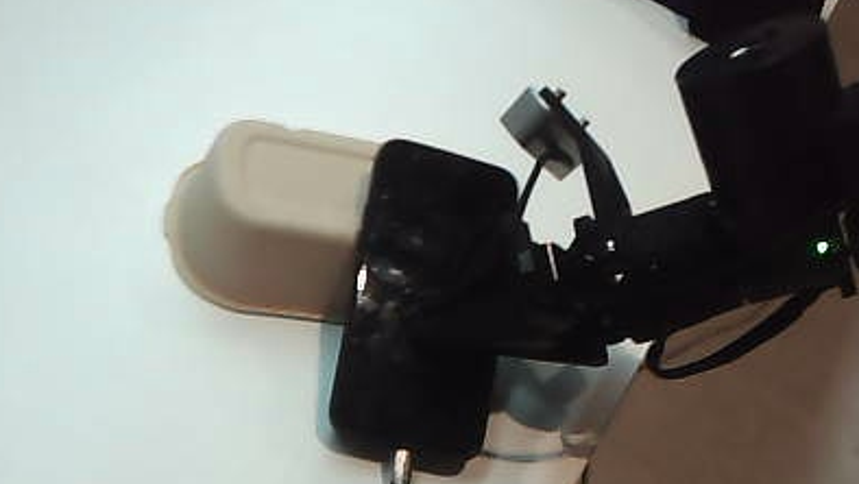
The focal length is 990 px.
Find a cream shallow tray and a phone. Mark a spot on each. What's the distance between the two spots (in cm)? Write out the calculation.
Cream shallow tray: pixel (269, 219), depth: about 51.1 cm
Phone: pixel (415, 334), depth: about 50.1 cm
Gap across the image: about 9.7 cm
Depth gap = 51.1 - 50.1 = 1.0 cm
Straight-line distance = sqrt(gap across the image^2 + depth gap^2) = sqrt(9.7^2 + 1.0^2) = 9.8 cm
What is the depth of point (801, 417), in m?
1.726
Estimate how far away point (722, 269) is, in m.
0.443
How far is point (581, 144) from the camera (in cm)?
49.1
